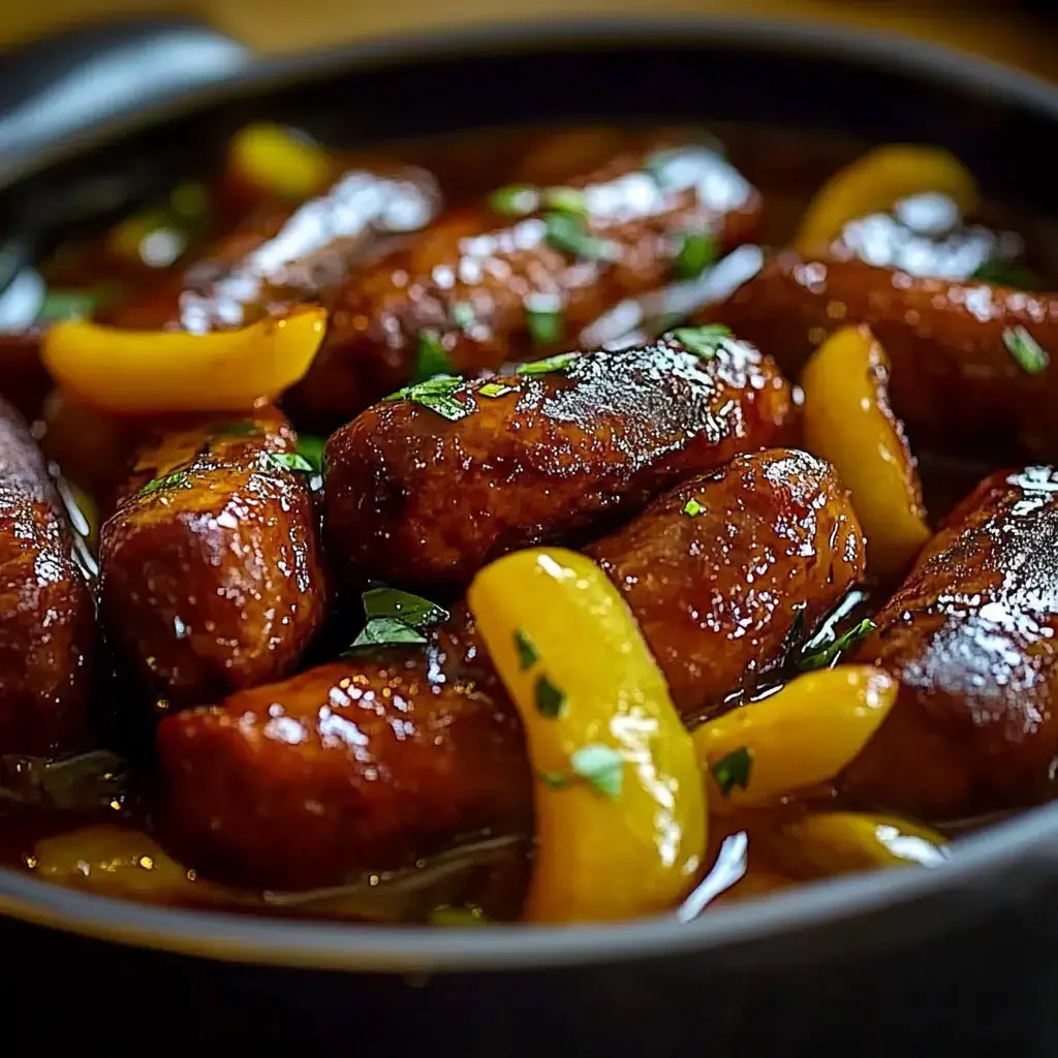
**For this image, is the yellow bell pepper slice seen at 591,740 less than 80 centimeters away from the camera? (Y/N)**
Y

